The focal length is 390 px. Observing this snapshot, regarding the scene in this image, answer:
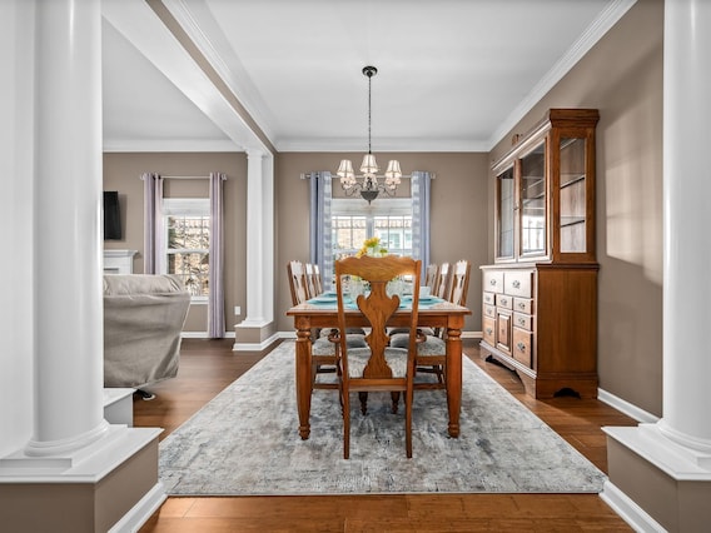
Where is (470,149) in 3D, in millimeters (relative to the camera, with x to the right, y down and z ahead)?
(1715, -1745, 5800)

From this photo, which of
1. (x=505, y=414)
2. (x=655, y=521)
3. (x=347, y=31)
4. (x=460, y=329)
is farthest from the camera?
(x=347, y=31)

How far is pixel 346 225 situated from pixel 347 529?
4.77 m

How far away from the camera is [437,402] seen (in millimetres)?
2813

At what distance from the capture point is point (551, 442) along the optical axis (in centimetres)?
211

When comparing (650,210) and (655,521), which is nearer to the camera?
(655,521)

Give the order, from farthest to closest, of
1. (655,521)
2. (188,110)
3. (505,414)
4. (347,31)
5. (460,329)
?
1. (188,110)
2. (347,31)
3. (505,414)
4. (460,329)
5. (655,521)

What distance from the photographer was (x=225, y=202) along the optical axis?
5940 millimetres

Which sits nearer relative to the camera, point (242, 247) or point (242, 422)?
point (242, 422)

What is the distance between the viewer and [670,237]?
138 cm

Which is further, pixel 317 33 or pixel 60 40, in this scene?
pixel 317 33

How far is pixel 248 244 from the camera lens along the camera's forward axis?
17.3ft

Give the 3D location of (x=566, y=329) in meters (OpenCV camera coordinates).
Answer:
(1.59, 0.47, 2.89)

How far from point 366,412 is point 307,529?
1174 mm

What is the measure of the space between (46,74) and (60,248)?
60 cm

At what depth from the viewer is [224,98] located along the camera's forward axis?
3.66 meters

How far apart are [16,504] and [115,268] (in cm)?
523

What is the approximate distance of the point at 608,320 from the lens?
276 centimetres

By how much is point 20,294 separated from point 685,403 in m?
2.41

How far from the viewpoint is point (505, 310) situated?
11.6ft

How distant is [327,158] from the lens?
5.88 metres

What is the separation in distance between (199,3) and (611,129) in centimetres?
306

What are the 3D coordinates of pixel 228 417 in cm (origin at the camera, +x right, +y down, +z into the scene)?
(-82, 97, 257)
